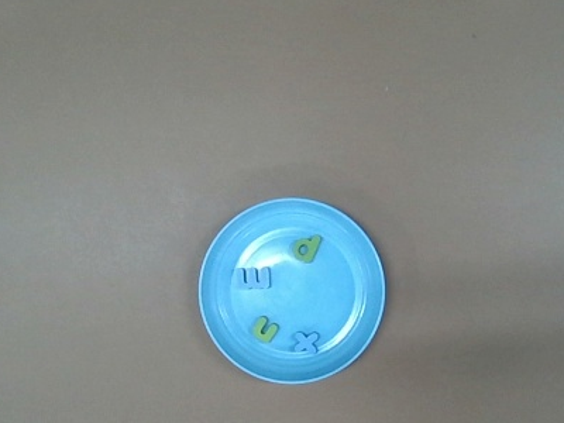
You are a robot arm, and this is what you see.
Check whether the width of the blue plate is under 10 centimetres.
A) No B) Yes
A
